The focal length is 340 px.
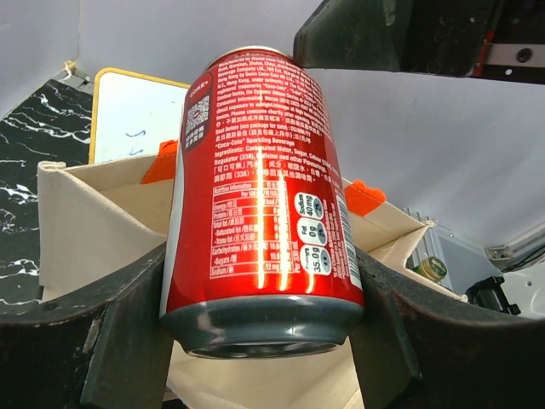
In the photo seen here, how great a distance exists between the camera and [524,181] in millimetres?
673

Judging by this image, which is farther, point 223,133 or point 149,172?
point 149,172

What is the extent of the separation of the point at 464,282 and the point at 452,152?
27.8 centimetres

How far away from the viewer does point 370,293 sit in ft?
0.32

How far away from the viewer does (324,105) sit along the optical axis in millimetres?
146

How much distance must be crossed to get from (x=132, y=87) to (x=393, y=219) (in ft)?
1.16

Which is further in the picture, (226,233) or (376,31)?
(376,31)

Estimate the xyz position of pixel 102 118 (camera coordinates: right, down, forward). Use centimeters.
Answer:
(-20.2, -10.9, 40.8)

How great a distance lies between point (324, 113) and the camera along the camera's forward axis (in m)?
0.14

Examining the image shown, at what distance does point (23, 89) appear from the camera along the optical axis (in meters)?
0.52

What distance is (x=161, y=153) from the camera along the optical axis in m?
0.21

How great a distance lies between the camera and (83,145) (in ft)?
1.67

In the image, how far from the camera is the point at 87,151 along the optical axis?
504mm

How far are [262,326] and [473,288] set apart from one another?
0.55m

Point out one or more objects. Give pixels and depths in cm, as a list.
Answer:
- red cola can (260, 196): 9.7 cm

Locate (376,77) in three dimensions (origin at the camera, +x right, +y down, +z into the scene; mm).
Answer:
(192, -223, 576)

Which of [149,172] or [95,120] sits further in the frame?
[95,120]

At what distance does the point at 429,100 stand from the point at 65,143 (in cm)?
60.8
